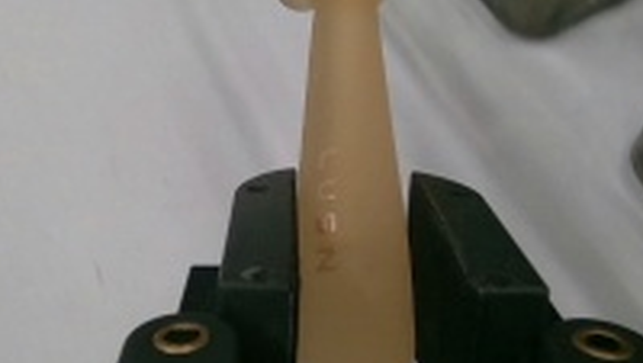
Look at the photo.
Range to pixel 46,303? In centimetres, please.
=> ~16.4 centimetres
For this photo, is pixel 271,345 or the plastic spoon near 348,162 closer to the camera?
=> pixel 271,345
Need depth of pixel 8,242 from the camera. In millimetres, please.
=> ~172 millimetres
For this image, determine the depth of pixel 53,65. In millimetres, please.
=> ~199 millimetres
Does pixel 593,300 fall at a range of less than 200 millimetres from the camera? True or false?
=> true
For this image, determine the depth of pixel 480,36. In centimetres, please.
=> ~19.8 centimetres
